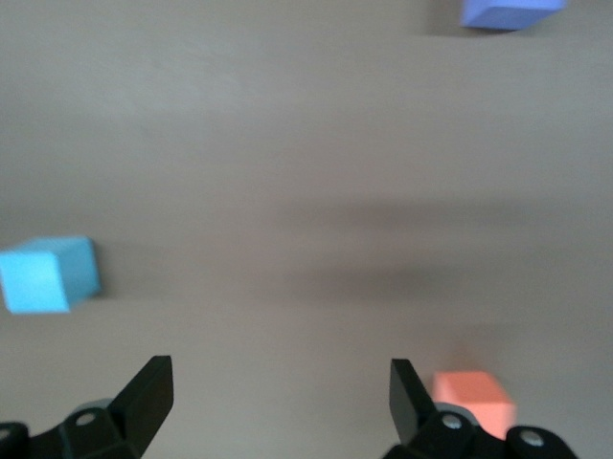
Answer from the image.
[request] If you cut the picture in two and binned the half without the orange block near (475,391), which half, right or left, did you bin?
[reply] Left.
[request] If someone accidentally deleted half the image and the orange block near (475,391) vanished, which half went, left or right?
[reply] Right.
